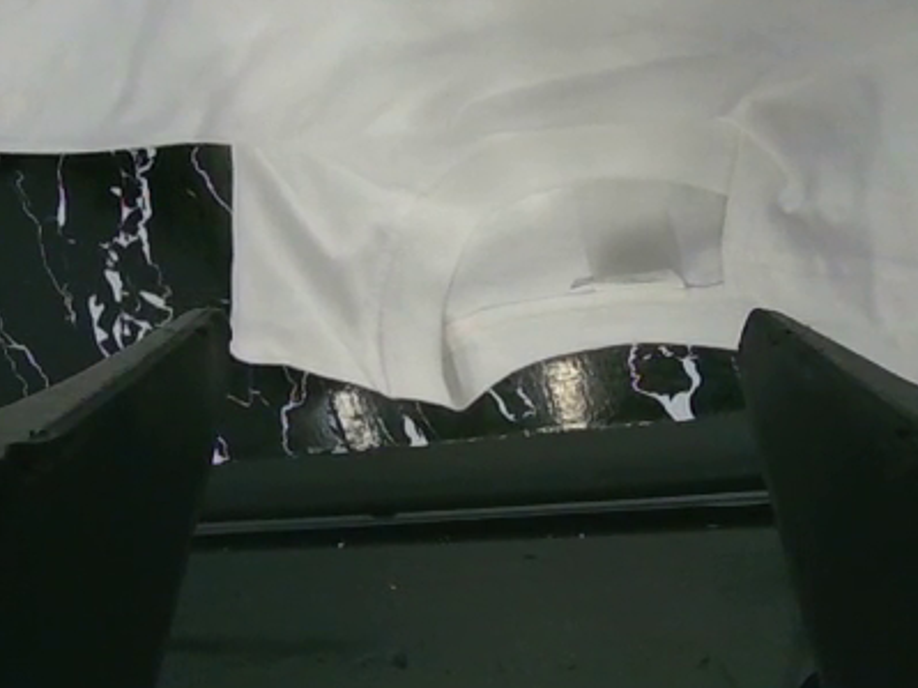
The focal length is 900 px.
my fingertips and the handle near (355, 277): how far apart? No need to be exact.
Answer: This image doesn't seem to have a handle in it.
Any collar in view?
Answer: Yes.
